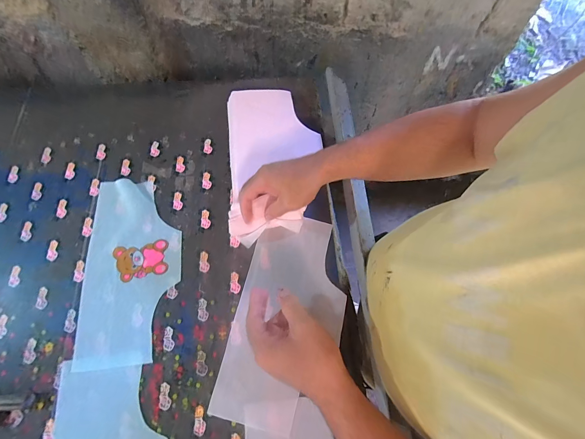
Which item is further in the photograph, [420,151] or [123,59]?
[123,59]

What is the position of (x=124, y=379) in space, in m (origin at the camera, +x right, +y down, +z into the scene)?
(-0.243, 0.232, 0.416)

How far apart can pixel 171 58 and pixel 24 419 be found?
0.99 meters

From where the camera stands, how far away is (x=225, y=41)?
930mm

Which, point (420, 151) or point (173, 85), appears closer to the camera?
point (420, 151)

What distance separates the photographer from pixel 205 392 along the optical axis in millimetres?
413

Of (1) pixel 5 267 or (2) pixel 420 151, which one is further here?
(1) pixel 5 267

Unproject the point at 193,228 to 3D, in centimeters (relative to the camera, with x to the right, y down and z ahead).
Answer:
(-17.2, 1.5, 50.0)

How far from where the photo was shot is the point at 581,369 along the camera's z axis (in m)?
0.18

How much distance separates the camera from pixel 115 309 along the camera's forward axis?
451mm

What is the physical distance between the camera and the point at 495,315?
9.12 inches

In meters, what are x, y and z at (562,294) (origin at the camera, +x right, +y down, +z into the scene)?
(0.177, 0.049, 0.188)

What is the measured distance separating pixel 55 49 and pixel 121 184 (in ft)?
2.90

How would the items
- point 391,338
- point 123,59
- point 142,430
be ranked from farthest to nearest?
1. point 123,59
2. point 142,430
3. point 391,338

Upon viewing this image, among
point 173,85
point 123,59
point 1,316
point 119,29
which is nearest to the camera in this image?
point 1,316

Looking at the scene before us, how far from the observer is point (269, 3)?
2.692 ft

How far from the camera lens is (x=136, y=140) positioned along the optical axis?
56.6 cm

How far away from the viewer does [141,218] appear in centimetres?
50.4

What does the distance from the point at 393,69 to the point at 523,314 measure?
40.93 inches

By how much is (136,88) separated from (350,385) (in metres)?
0.68

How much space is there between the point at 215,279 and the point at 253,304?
0.404 ft

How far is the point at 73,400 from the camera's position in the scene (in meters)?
0.41

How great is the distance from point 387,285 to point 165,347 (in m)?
0.34
